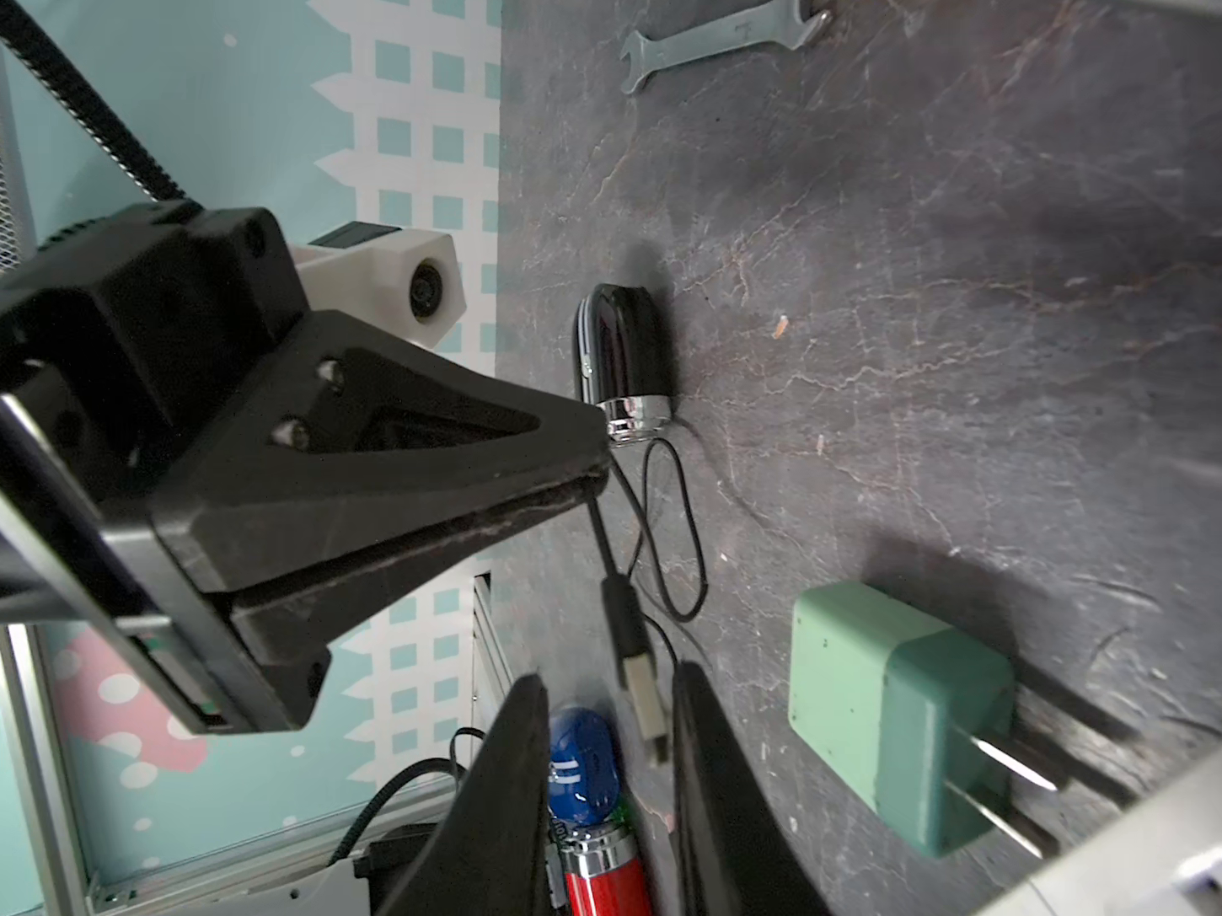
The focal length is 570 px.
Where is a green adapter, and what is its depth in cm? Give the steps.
Location: (901, 699)
Endpoints: (857, 793), (997, 653)
Size in the image = √((997 - 857)² + (793 - 653)²) = 198 px
True size ≈ 4.7 cm
Depth = focal length · true size / size in the image = 570 · 4.7 / 198 = 13.5 cm
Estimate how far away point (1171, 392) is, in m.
0.103
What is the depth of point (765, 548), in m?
0.206
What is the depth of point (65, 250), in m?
0.106
